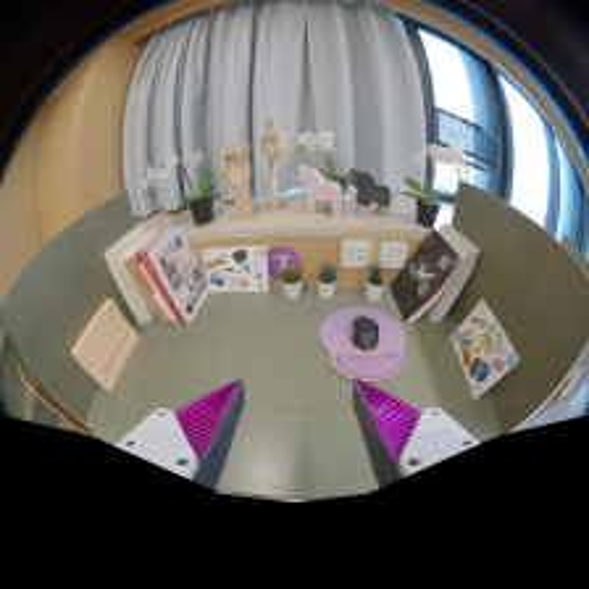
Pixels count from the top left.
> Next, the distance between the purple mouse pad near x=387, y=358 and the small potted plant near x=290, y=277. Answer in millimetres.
355 millimetres
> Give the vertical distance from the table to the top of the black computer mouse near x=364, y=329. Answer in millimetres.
It reaches 50 millimetres.
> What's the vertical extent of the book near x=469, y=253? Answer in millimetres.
It's 237 millimetres tall.
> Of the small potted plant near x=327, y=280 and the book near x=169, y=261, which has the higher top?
The book is taller.
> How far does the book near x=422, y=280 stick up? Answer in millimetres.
It stands 202 millimetres high.
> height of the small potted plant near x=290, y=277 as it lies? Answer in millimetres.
It's 93 millimetres tall.
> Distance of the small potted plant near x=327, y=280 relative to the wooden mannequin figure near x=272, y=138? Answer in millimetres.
Approximately 494 millimetres.
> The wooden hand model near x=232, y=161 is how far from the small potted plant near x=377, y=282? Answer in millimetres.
It comes to 562 millimetres.
